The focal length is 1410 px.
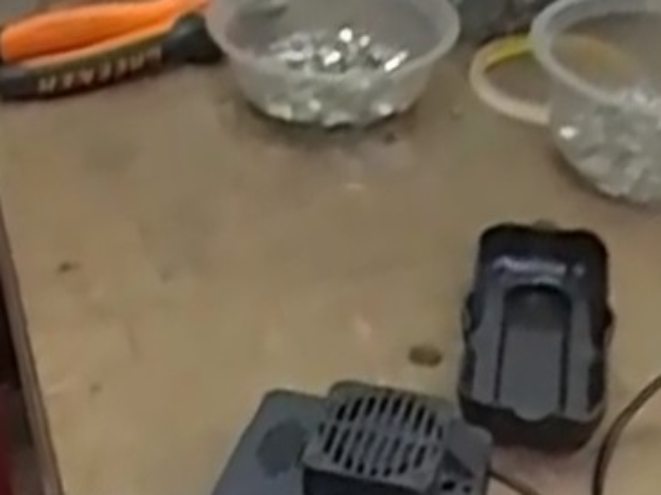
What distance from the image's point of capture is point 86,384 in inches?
19.88

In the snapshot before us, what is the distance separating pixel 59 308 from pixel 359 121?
0.541 feet

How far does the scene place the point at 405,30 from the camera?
71.3cm

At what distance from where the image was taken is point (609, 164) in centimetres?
62.5

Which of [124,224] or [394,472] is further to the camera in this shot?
[124,224]

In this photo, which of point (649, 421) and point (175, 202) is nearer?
point (649, 421)

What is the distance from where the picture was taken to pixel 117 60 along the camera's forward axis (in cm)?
67.0

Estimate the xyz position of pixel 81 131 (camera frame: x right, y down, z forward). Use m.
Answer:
(-0.112, -0.052, 0.645)

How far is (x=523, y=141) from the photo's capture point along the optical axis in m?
0.65

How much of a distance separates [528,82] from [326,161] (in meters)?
0.14

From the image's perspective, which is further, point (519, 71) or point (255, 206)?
point (519, 71)

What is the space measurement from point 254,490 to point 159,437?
71mm

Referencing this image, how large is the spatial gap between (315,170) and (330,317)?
0.360 ft

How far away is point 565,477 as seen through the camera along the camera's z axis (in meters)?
0.48

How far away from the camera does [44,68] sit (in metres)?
0.65

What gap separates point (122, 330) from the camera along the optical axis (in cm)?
52.9

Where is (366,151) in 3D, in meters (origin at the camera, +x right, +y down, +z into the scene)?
(0.016, -0.043, 0.637)

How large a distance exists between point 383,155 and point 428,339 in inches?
5.06

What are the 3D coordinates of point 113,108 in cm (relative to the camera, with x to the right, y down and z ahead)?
(-10.0, -6.5, 66.6)

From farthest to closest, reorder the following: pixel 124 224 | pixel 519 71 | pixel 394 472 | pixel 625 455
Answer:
pixel 519 71, pixel 124 224, pixel 625 455, pixel 394 472

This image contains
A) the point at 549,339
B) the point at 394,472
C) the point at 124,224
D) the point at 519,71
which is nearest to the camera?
the point at 394,472

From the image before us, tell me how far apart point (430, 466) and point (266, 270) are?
6.23 inches

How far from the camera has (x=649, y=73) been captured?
687 mm
